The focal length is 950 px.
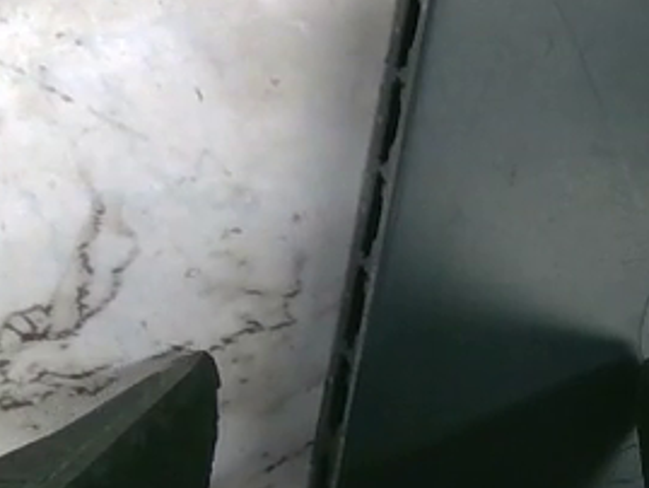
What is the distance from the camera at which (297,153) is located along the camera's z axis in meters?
0.16

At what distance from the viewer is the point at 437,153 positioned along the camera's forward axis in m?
0.13

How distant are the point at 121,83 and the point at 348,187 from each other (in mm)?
39

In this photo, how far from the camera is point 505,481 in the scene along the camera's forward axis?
0.14 metres

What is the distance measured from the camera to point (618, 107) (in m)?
0.14

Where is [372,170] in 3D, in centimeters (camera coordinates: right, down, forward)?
(0.8, -1.1, 14.9)

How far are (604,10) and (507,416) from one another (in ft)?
0.20

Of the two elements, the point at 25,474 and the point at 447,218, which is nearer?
the point at 25,474

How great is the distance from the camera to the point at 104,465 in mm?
107

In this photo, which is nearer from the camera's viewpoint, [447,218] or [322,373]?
[447,218]

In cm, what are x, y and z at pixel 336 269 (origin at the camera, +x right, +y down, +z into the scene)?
(0.2, 0.4, 16.0)

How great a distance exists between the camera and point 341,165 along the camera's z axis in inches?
6.20

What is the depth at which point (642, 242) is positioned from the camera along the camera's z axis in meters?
0.14

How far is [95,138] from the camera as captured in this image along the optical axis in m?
0.15

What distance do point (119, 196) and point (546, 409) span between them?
0.07 meters

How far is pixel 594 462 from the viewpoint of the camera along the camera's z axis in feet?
0.47

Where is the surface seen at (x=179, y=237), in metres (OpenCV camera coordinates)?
(-0.022, -0.001, 0.155)

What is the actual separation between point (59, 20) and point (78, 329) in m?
0.05

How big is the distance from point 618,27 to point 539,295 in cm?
4.1

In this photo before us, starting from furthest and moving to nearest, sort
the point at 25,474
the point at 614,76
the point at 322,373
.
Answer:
1. the point at 322,373
2. the point at 614,76
3. the point at 25,474

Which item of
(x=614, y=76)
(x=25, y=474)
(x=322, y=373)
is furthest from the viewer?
(x=322, y=373)

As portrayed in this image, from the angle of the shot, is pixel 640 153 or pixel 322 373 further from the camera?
pixel 322 373
